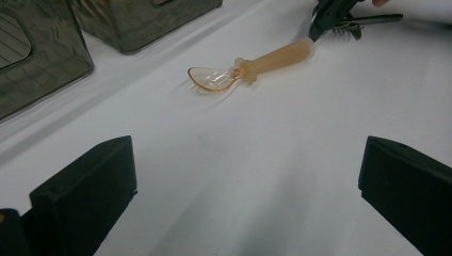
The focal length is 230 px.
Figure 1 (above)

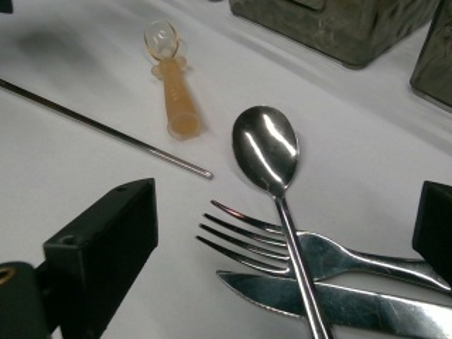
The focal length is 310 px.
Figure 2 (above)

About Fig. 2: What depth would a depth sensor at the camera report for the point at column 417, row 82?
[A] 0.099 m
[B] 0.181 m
B
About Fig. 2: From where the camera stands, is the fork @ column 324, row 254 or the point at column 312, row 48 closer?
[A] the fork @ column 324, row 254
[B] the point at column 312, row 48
A
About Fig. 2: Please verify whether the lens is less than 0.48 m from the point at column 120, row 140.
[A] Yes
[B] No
A
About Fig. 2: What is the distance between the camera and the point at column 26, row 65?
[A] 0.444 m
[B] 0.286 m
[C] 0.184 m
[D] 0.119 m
B
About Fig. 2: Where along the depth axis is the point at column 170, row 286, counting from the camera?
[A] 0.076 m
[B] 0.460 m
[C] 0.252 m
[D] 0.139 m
D
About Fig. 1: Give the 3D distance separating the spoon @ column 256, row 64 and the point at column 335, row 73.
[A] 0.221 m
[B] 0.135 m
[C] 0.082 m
C
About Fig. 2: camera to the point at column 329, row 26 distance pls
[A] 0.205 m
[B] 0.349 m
A
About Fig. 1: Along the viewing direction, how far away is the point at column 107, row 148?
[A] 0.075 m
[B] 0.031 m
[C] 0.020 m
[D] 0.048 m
A
